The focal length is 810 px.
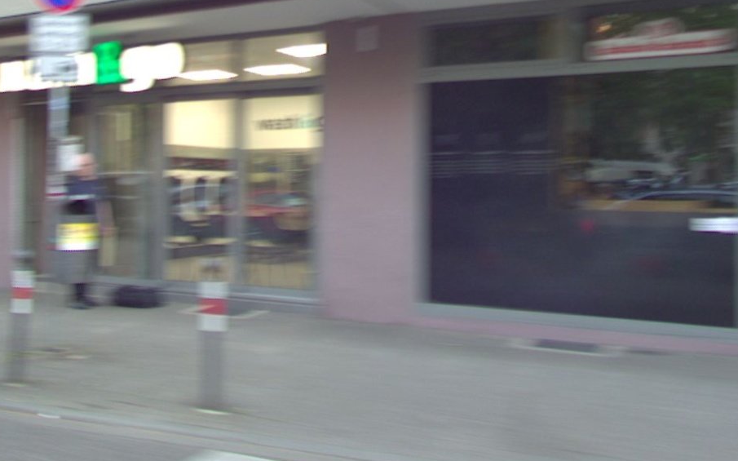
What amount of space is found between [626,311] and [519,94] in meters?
2.03

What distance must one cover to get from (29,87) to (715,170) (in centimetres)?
1011

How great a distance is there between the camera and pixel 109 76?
28.3 feet

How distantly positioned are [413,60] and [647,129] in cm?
690

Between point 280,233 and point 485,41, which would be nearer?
point 280,233

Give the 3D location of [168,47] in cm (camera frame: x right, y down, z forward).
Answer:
(-214, -189, 840)

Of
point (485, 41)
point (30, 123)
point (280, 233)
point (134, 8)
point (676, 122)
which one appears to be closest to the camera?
point (134, 8)

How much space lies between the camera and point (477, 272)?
25.4 feet

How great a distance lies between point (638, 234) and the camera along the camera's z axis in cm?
719

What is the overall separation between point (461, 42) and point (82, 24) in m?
5.18

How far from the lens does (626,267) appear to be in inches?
284

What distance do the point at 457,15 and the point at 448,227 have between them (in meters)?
1.93

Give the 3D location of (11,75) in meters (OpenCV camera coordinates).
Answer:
(-4.35, -1.83, 9.38)

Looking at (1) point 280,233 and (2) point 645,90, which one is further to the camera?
(2) point 645,90

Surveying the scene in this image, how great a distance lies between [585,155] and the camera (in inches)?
288

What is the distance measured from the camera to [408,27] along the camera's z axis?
25.8ft

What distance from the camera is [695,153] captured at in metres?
13.2

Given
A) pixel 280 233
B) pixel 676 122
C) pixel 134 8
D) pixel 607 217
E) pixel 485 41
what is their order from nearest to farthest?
pixel 607 217
pixel 134 8
pixel 280 233
pixel 485 41
pixel 676 122

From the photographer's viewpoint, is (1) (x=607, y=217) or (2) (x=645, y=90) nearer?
(1) (x=607, y=217)

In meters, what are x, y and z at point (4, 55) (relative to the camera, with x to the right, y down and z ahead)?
(-4.69, -2.17, 9.90)

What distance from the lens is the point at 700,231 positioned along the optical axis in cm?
699

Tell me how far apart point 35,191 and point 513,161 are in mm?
6225

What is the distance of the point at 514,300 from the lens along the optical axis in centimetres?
764
